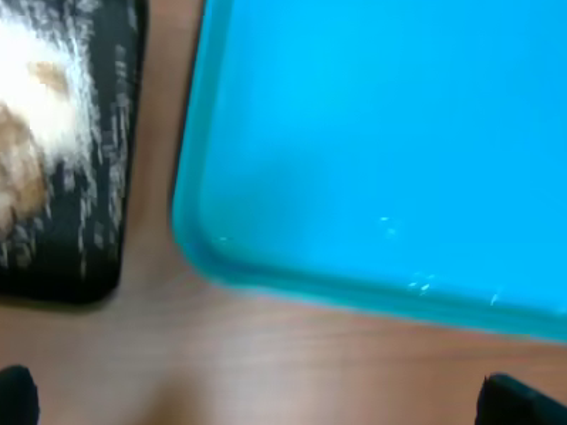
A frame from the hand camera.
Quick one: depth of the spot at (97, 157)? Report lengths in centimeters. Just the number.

26.9

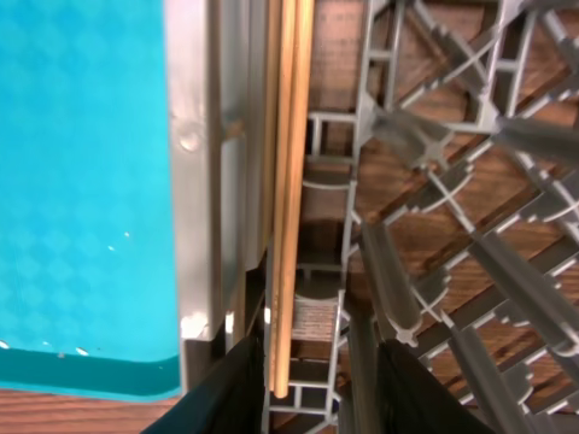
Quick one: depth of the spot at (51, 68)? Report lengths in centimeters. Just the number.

18.4

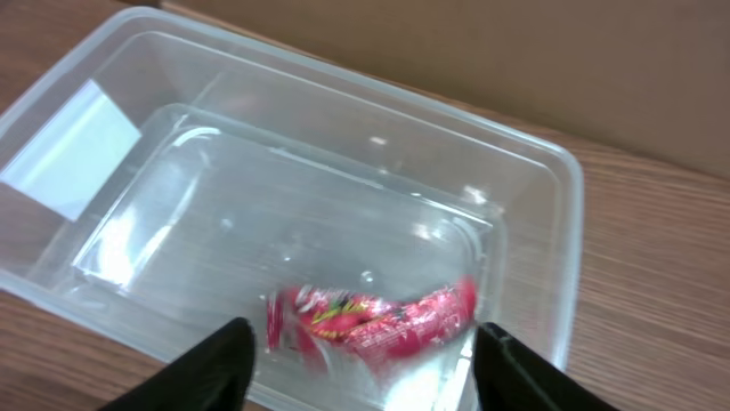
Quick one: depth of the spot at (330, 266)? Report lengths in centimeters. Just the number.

29.1

